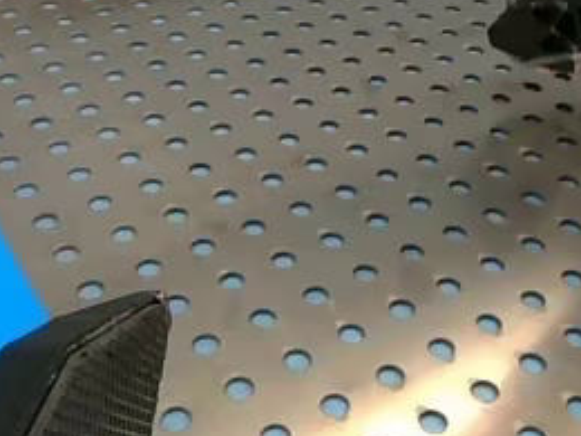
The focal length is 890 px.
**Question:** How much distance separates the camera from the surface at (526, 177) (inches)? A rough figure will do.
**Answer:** 11 inches.

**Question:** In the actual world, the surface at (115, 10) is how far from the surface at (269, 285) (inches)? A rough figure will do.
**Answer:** 6 inches.

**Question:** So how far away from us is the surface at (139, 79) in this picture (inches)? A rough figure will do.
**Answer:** 12 inches.

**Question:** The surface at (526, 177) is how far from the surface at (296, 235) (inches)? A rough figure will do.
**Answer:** 3 inches.

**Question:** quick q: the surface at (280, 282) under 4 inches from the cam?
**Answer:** Nope.

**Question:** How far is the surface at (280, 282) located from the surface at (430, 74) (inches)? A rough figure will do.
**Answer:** 5 inches.

